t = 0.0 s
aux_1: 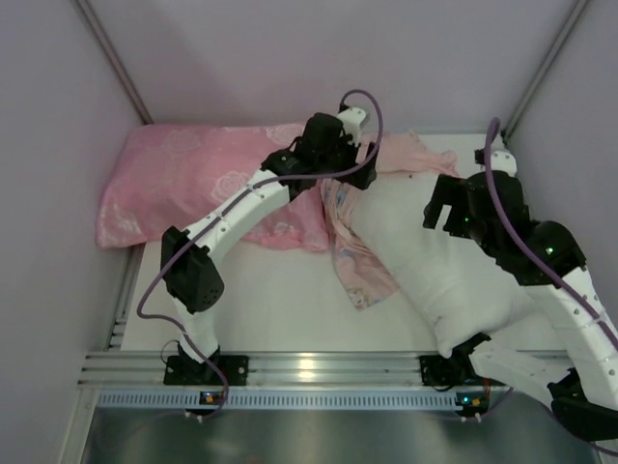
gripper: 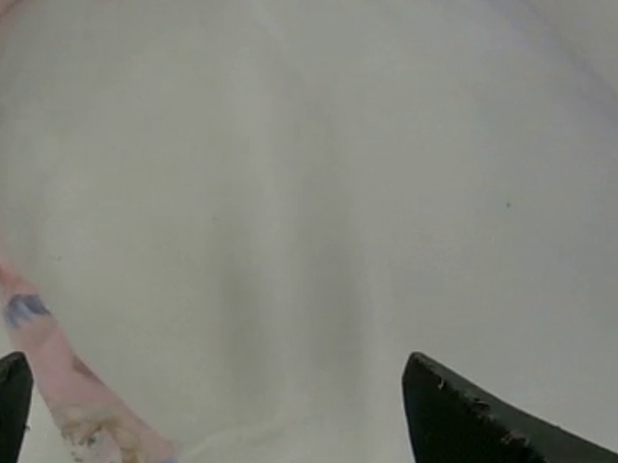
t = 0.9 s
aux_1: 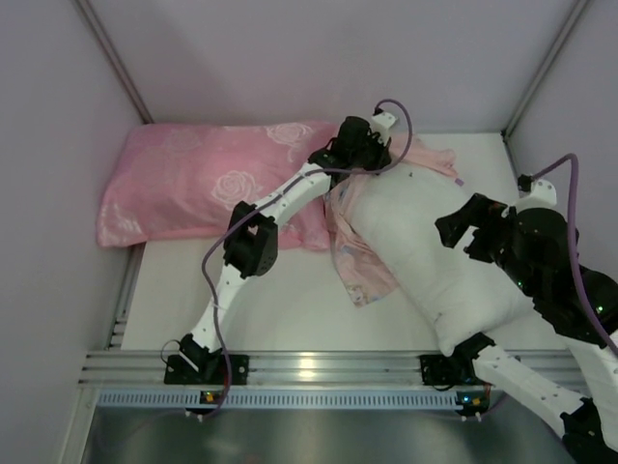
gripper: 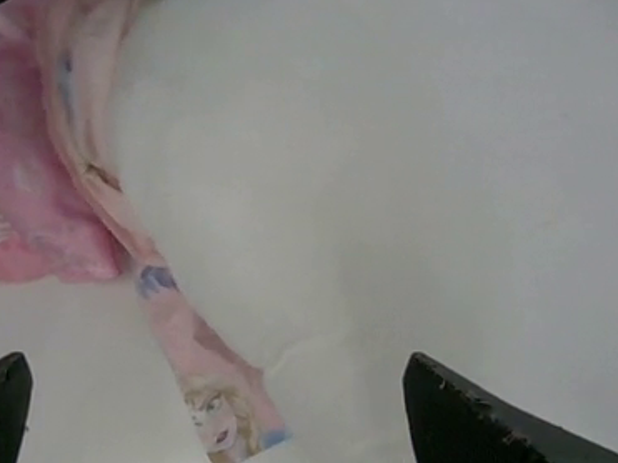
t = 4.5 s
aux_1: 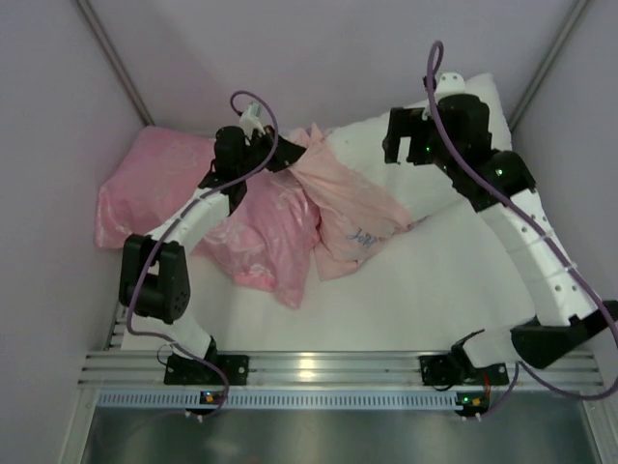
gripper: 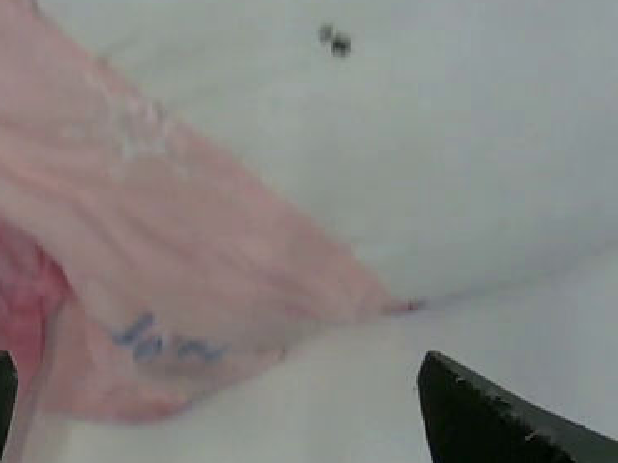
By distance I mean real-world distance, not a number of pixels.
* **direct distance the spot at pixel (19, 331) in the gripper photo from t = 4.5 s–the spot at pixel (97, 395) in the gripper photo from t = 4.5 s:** 7.7 cm
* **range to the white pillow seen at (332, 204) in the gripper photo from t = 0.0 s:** 26.1 cm
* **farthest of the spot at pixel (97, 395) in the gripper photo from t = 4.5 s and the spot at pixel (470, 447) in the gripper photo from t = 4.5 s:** the spot at pixel (97, 395) in the gripper photo from t = 4.5 s
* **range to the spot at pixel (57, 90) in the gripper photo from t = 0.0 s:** 29.2 cm
